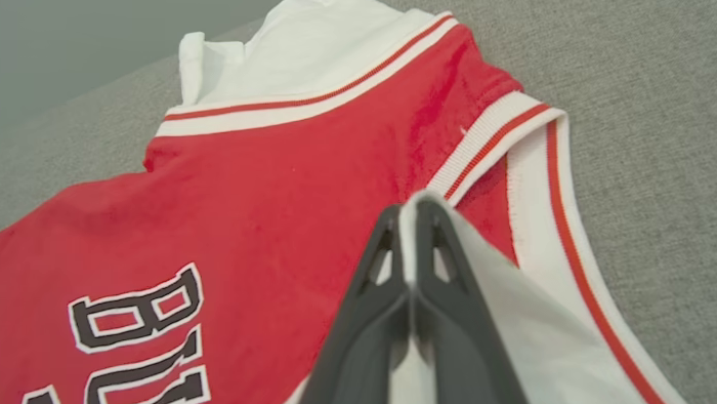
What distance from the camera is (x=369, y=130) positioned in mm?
206

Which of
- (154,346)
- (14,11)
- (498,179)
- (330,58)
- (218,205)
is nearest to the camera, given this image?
(498,179)

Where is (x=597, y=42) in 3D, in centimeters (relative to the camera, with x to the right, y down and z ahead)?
(9.6, -6.4, 19.4)

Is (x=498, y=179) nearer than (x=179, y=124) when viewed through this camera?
Yes

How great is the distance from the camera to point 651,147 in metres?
0.162

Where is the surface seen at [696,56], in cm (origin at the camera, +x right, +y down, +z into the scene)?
(12.3, -5.3, 17.2)

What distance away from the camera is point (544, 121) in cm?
17.2

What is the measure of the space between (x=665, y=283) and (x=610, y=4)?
0.410 ft

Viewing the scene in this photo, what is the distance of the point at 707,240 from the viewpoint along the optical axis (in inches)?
5.56

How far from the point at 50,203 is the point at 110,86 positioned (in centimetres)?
12.5

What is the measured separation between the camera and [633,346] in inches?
5.36

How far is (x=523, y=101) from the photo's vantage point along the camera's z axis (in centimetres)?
17.8

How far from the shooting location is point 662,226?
0.149 metres

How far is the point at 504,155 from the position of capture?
0.181 meters

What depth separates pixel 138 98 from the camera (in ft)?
1.092

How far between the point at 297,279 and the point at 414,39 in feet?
0.383

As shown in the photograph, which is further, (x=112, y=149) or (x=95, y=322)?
(x=112, y=149)

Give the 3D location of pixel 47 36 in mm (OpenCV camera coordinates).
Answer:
(-432, -231, 715)

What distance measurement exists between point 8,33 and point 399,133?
74.5 centimetres

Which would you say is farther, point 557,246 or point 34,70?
point 34,70

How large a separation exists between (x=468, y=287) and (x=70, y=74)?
85.0 centimetres

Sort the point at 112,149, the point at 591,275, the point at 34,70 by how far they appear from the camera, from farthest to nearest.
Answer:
the point at 34,70 > the point at 112,149 > the point at 591,275

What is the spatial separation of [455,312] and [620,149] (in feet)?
0.401
